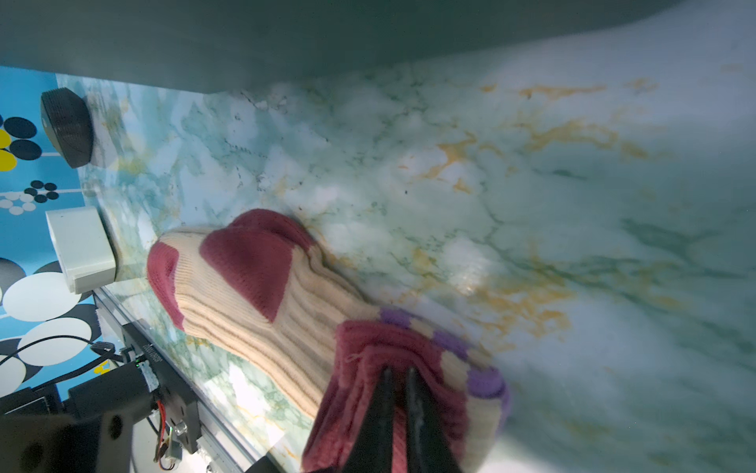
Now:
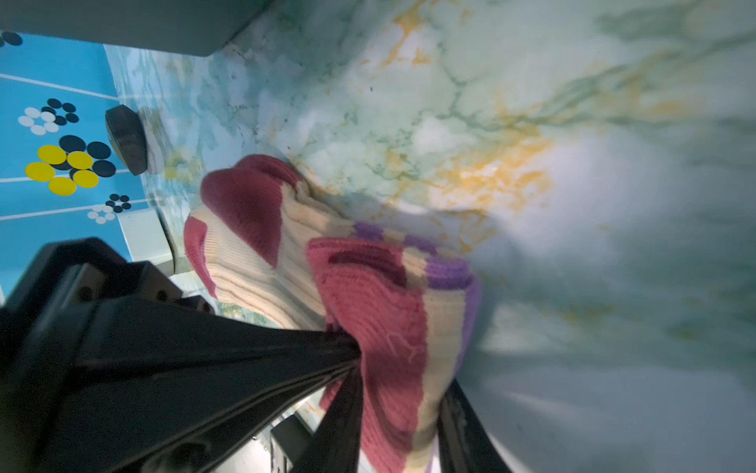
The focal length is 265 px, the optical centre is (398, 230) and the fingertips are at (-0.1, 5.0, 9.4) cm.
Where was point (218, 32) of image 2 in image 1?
[232, 83]
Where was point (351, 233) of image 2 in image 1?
[377, 319]
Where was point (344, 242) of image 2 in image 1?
[376, 329]
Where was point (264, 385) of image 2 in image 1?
out of view
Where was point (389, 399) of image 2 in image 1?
out of view
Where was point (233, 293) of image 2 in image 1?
[209, 330]
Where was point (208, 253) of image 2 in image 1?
[179, 283]
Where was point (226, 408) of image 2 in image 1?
out of view
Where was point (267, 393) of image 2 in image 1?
out of view
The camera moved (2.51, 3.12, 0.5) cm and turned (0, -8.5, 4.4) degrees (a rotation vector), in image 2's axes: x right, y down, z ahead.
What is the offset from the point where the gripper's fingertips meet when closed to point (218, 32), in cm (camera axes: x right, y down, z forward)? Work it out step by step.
Match in image 1: (232, 83)
Lens distortion: small
Corrected for the turn = (232, 83) rotated by (0, 8.5, -4.4) degrees = (273, 105)
Shift in y = 105 - 32 = 73 px
Pixels from centre = 105 - 230 = -125 px
Depth = (focal length · move down - pixels from centre · move ahead) / shift = (265 · 3.12 - (-125) · 0.5) / 73 = (826.8 - (-62.5)) / 73 = 889.3 / 73 = 12.2 cm
Right of the camera ≈ -8.4 cm
Down from the camera ≈ -8.6 cm
Offset = (right, down, depth) - fingertips = (-8.4, -8.6, 12.2) - (-0.1, 5.0, 9.4) = (-8.3, -13.6, 2.8) cm
Would closing now pinch that exact spot? no
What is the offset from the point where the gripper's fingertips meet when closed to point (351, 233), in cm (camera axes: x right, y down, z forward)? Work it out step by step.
Match in image 1: (377, 319)
Lens distortion: small
Corrected for the turn = (377, 319) rotated by (0, 8.5, -4.4) degrees = (423, 319)
Shift in y = 319 - 233 = 86 px
Pixels from centre = 319 - 230 = 89 px
Depth = (focal length · move down - pixels from centre · move ahead) / shift = (265 · 3.12 - 89 · 0.5) / 86 = (826.8 - 44.5) / 86 = 782.3 / 86 = 9.1 cm
Right of the camera = (x - centre x) · depth / focal length = (351 - 398) · 9.1 / 265 = -1.6 cm
Down from the camera = (y - centre y) · depth / focal length = (233 - 230) · 9.1 / 265 = 0.1 cm
Offset = (right, down, depth) - fingertips = (-1.6, 0.1, 9.1) - (-0.1, 5.0, 9.4) = (-1.5, -4.9, -0.3) cm
Would closing now pinch that exact spot? no
